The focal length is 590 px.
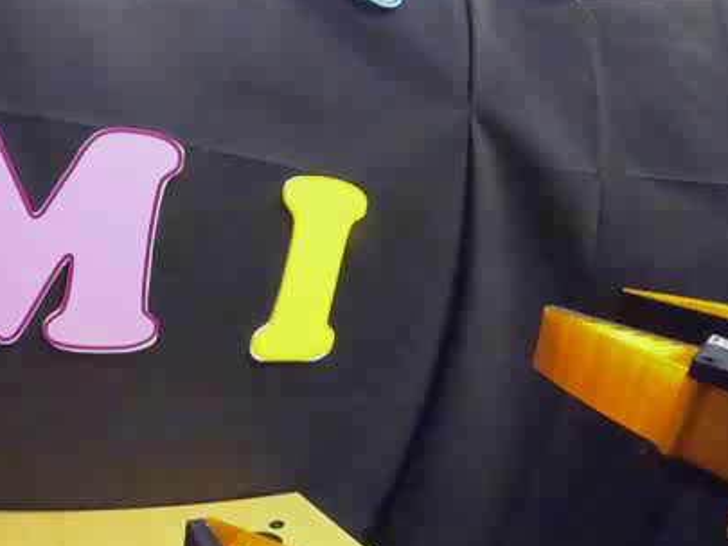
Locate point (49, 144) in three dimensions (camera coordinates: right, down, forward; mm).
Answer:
(-329, -163, 537)

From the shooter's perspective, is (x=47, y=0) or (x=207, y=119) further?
(x=207, y=119)

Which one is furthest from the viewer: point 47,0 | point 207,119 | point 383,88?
point 383,88

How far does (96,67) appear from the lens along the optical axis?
1.833ft

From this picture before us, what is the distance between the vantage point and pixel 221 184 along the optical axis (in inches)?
27.29

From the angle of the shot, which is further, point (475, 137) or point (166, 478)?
point (475, 137)

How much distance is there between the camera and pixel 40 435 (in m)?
0.617

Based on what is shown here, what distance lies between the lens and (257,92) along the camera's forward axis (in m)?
0.711

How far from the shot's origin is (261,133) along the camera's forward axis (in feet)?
2.362

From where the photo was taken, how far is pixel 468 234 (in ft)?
3.352

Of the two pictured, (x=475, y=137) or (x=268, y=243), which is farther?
(x=475, y=137)

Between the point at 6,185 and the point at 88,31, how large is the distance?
229mm

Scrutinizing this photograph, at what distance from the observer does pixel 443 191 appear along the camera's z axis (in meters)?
0.965

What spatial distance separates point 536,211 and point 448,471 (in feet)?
1.704

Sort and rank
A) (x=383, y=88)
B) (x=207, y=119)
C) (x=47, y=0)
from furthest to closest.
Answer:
(x=383, y=88) → (x=207, y=119) → (x=47, y=0)

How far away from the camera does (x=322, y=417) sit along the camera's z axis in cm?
89.3

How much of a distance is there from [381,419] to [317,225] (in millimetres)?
406

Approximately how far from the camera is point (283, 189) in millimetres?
753

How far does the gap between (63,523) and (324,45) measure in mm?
849

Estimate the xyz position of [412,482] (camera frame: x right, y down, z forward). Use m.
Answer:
(0.130, 0.427, 1.040)

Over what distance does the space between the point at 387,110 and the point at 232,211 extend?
32.0 cm

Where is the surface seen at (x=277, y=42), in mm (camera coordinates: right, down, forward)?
(-89, -347, 723)

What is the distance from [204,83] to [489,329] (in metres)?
0.656
